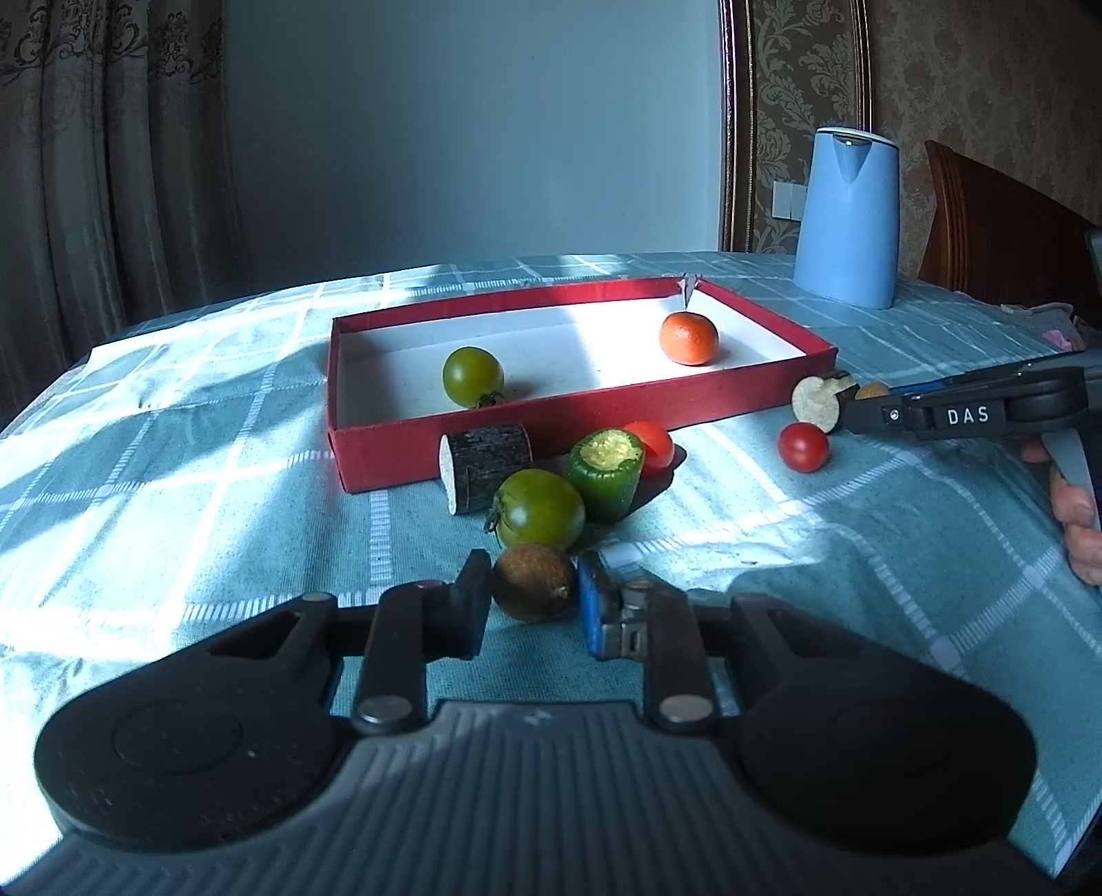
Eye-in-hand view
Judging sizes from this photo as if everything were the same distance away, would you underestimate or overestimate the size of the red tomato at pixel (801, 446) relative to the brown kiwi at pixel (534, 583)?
underestimate
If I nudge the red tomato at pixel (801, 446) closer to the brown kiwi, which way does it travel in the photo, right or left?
left
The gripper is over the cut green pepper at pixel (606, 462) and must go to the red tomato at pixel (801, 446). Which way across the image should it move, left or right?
right
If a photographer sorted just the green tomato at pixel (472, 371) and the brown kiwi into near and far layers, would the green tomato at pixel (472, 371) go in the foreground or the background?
the background
